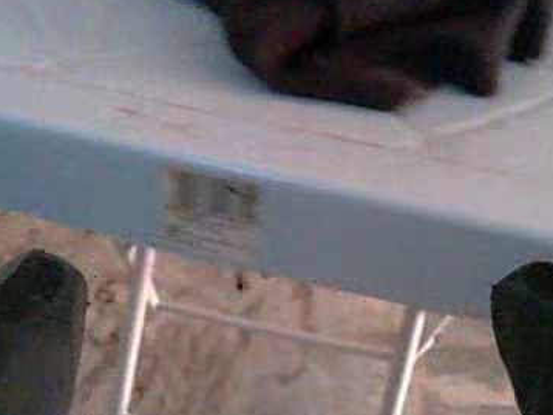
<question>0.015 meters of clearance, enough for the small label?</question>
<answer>no</answer>
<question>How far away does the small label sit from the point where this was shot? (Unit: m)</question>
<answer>0.201</answer>
